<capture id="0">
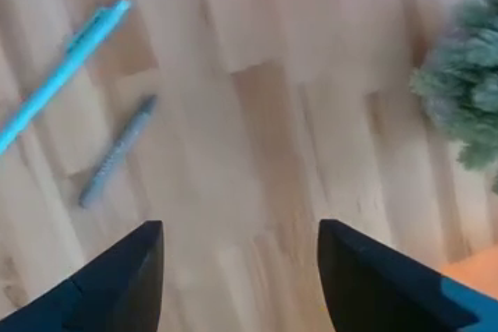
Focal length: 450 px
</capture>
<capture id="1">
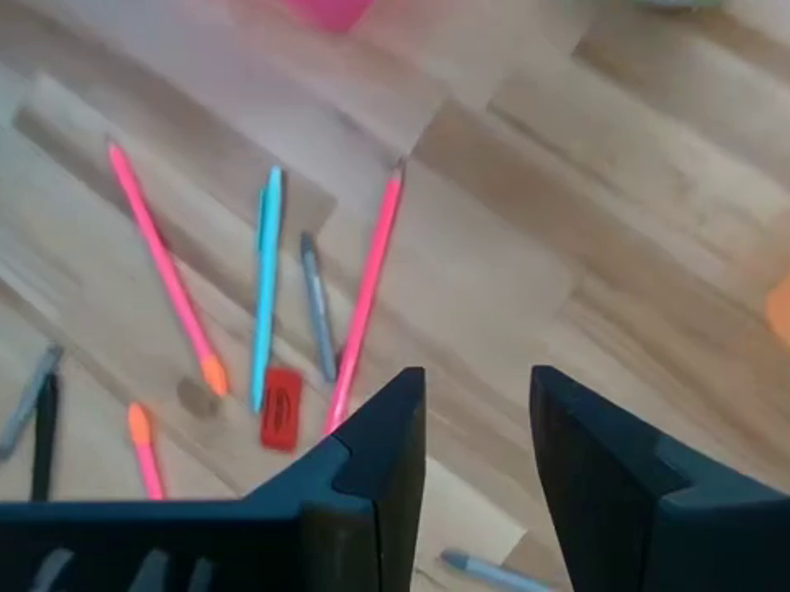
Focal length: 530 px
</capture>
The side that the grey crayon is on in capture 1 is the left.
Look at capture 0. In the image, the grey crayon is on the left.
